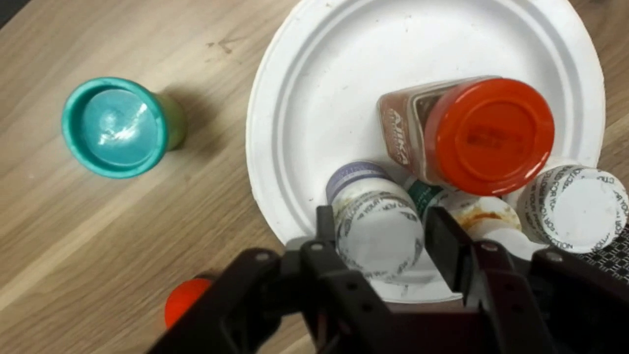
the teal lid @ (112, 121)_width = 5 cm
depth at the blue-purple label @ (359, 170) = 20 cm
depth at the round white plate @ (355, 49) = 22 cm
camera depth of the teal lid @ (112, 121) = 18 cm
